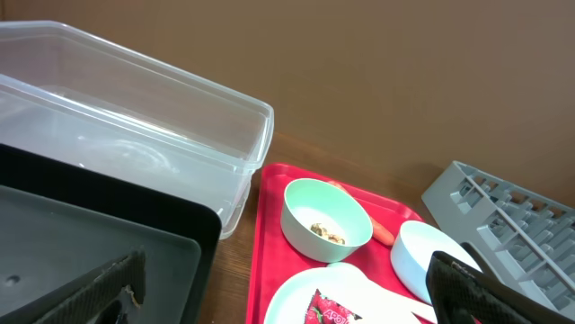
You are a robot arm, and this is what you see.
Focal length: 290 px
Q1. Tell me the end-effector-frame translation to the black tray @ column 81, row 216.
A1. 19.7 centimetres left, 9.5 centimetres down, 15.4 centimetres forward

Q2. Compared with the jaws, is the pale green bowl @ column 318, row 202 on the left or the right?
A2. right

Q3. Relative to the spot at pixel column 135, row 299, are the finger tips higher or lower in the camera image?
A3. higher

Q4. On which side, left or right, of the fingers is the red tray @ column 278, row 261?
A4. left

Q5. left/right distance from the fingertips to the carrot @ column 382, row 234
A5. 13.6 centimetres right

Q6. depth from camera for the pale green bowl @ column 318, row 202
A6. about 41.8 centimetres

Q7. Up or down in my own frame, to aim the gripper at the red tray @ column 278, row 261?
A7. down

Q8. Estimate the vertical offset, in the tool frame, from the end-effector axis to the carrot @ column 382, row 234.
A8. 20.6 centimetres down

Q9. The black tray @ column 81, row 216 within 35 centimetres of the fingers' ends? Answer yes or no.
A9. yes

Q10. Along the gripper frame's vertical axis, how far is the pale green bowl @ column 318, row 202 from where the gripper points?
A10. 16.3 centimetres down

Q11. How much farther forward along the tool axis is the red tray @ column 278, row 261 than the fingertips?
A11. about 17.3 centimetres

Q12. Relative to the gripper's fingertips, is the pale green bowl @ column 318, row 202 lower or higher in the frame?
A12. higher

